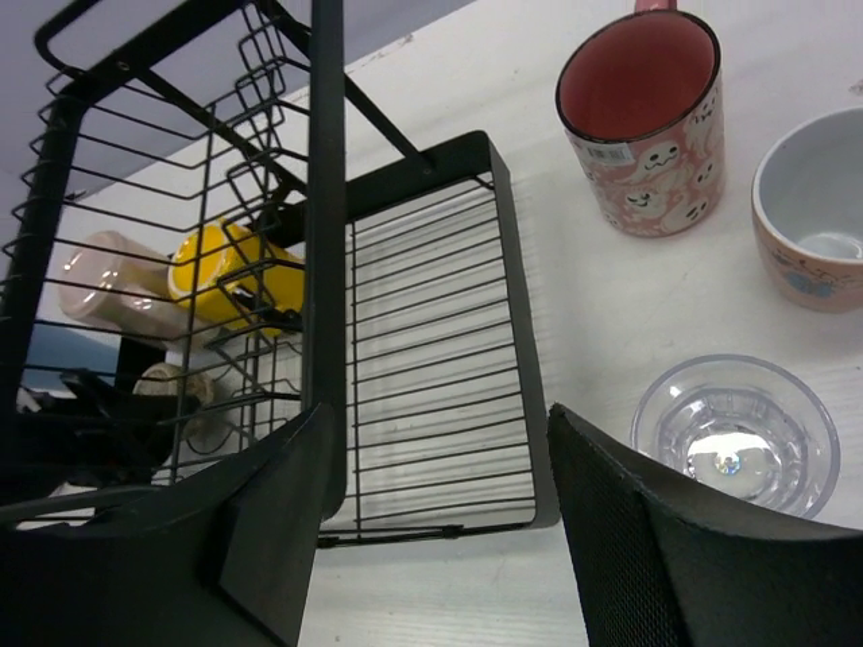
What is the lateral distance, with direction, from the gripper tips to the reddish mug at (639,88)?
11.9 cm right

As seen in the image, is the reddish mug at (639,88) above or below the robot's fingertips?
above

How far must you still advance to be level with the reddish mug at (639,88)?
~23.1 cm

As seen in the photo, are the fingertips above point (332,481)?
yes

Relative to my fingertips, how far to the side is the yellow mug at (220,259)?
17.5 cm left

